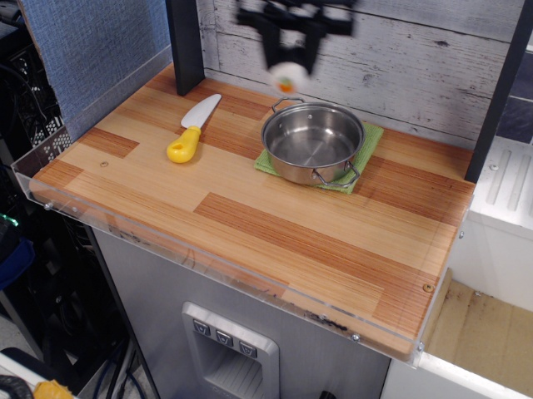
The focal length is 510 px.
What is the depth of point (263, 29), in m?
0.409
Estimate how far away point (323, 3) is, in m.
0.388
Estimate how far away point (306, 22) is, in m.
0.406
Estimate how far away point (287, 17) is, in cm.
41.0
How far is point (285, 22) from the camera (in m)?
0.410
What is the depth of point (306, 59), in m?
0.419
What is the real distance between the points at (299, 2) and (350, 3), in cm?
3.9
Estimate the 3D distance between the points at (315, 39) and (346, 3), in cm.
3.6
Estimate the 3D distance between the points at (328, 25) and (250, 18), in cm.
6.5
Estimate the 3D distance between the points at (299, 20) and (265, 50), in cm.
3.7
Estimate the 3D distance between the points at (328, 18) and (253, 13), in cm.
6.1
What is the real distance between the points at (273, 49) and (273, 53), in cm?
0.4
